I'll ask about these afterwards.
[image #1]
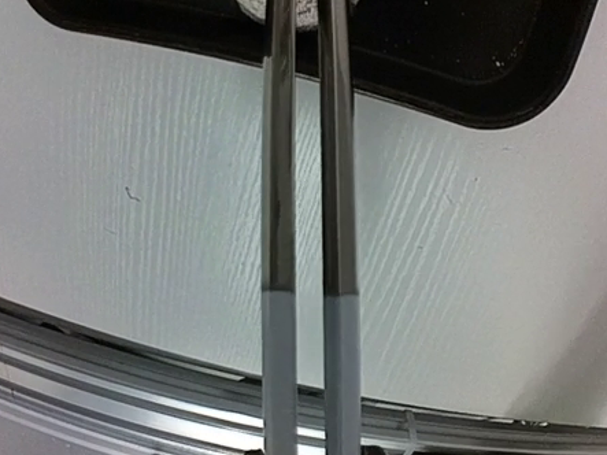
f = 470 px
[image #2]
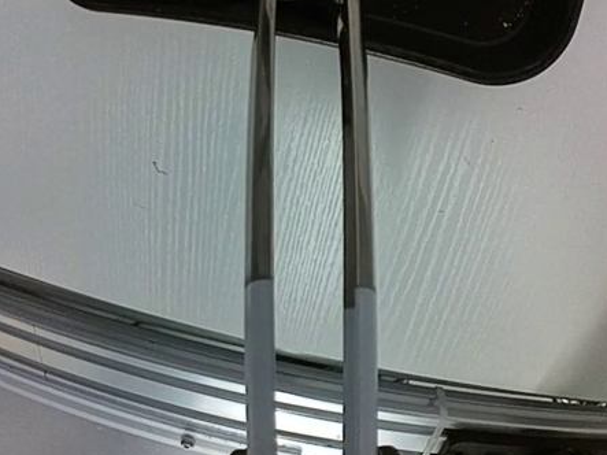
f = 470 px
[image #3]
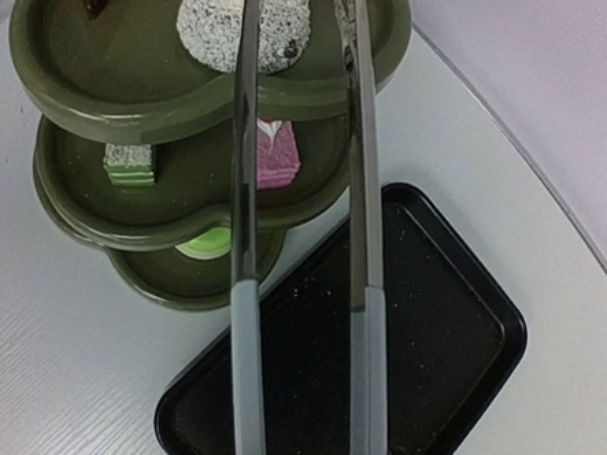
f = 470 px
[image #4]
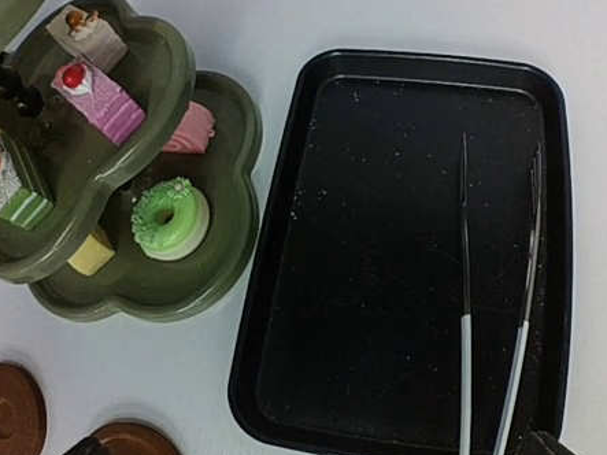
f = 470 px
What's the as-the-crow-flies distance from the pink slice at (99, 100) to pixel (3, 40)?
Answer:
Approximately 3.4 in.
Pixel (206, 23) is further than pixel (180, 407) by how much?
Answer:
Pixel (206, 23) is 5.9 in farther back.
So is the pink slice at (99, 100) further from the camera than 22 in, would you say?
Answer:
No
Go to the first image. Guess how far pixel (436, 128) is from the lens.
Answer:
Pixel (436, 128) sits about 8.1 in away.
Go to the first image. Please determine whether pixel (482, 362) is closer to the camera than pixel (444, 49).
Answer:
No
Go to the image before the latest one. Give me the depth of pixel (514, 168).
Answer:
Depth: 21.6 in.
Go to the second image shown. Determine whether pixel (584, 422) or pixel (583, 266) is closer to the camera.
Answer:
The nearer one is pixel (583, 266).
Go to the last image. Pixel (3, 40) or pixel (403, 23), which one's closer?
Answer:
Pixel (3, 40), I think.
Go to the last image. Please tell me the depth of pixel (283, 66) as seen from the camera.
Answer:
17.9 in, roughly.
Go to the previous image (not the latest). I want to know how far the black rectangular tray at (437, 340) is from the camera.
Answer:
Roughly 18.2 in.
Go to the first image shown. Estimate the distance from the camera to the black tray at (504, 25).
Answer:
Approximately 7.1 in.
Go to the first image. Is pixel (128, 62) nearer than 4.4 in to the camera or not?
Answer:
No
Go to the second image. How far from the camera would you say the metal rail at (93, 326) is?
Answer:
Roughly 11.6 in.
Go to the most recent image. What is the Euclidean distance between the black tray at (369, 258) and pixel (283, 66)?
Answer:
Somewhere around 8.6 in.
